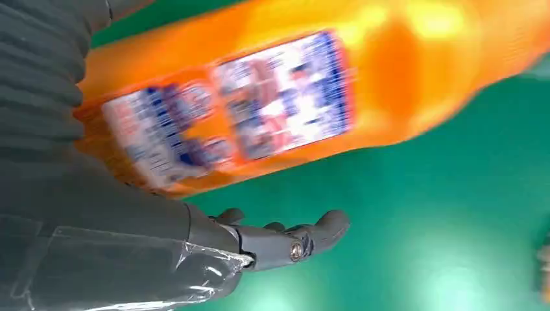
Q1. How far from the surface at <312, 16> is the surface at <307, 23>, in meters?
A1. My estimate is 0.004 meters.

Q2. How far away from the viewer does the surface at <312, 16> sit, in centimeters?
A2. The surface at <312, 16> sits about 11.3 centimeters away.

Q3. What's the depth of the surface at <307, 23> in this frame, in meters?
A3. Looks like 0.113 meters.

